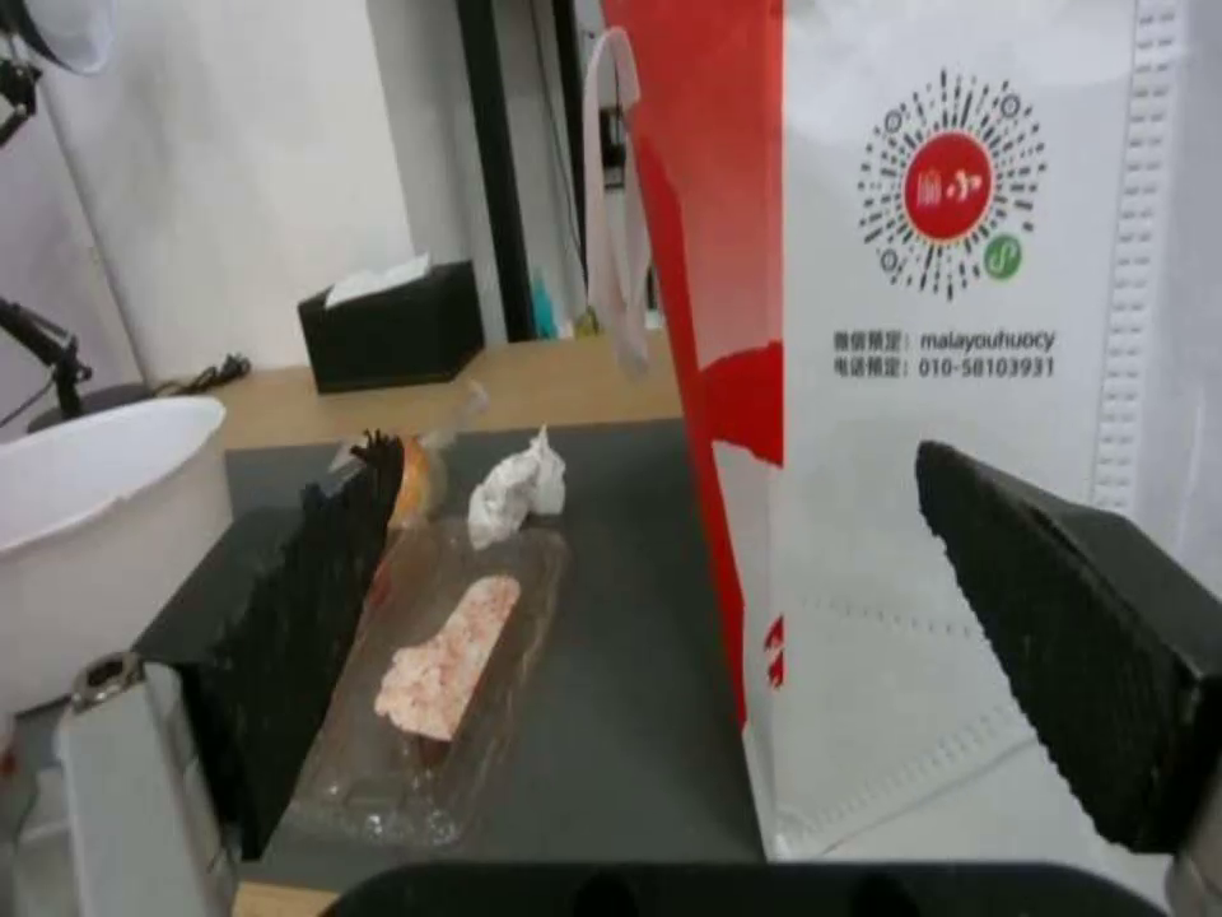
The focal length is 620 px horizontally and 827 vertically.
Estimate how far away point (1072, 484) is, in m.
0.175
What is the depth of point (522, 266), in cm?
101.0
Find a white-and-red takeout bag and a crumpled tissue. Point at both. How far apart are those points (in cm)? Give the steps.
White-and-red takeout bag: pixel (968, 383), depth: about 18.0 cm
Crumpled tissue: pixel (517, 492), depth: about 48.7 cm
Offset in the image plane: about 18.2 cm
Depth offset = 48.7 - 18.0 = 30.7 cm
Distance = sqrt(offset in the image plane^2 + depth offset^2) = sqrt(18.2^2 + 30.7^2) = 35.7 cm
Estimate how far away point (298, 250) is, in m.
0.900
